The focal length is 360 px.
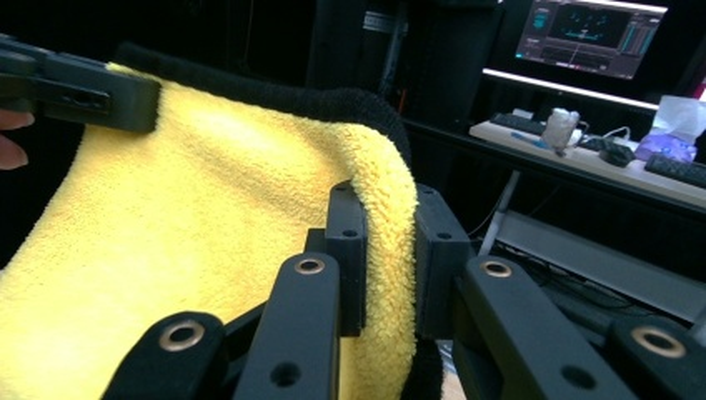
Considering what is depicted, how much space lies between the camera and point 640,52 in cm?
114.5

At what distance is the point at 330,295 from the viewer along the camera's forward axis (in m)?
0.062

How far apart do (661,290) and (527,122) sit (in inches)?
29.85

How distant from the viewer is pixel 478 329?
0.067m

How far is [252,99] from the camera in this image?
6.09 inches

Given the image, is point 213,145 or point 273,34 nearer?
point 213,145

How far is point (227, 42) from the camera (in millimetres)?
1306

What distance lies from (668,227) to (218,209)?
1.900 meters

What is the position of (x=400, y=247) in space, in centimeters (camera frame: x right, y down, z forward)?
(1.2, 1.2, 9.2)

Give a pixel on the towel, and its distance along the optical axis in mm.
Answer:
(192, 250), 156 mm

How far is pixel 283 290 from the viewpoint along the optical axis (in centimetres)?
6.3

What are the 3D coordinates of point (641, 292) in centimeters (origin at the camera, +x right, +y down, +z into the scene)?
(105.1, 33.1, 129.7)

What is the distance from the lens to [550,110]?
4.368 feet

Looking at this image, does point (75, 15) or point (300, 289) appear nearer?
point (300, 289)

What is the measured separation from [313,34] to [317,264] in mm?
1279

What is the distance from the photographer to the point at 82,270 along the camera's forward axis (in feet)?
0.518

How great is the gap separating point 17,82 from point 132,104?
0.037 metres

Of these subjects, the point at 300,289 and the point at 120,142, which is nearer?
the point at 300,289
